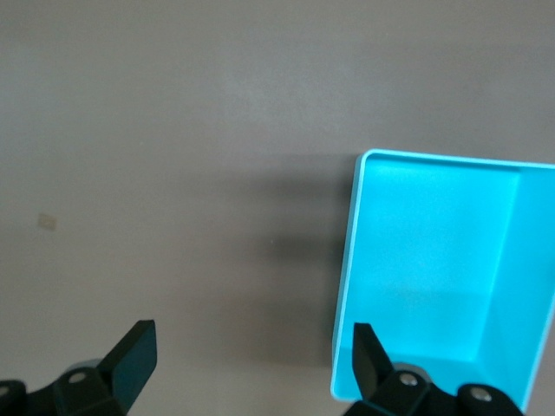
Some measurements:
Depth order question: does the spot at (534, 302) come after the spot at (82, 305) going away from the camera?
No
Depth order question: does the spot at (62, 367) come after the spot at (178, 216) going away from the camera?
Yes
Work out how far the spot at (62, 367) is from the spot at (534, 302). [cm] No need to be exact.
73
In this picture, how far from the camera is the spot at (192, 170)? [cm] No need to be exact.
48
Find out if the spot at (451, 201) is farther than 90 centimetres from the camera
No
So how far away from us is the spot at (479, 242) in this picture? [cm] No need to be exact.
47
